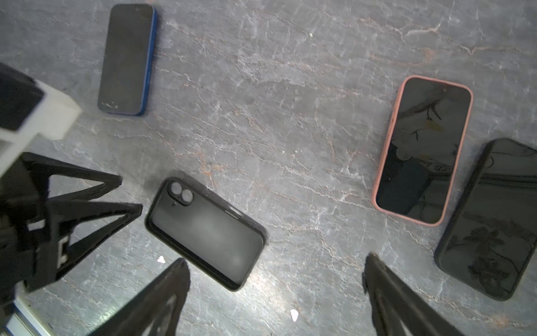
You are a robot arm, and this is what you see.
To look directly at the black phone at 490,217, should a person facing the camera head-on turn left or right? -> left
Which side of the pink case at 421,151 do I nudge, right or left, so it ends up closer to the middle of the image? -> right
